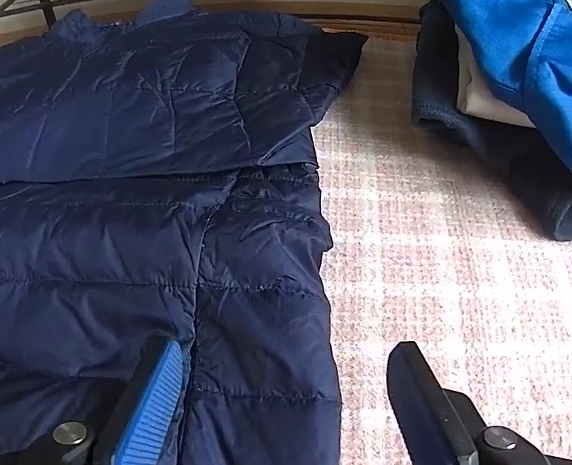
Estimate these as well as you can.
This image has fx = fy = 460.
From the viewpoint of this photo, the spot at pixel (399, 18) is 1153 millimeters away.
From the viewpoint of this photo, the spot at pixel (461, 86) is 316 millimeters away.
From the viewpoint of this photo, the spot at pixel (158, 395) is 96 millimeters away.
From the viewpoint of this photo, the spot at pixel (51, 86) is 407 millimeters away.
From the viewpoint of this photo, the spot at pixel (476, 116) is 309 millimeters away.
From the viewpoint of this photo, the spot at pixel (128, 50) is 439 millimeters away.
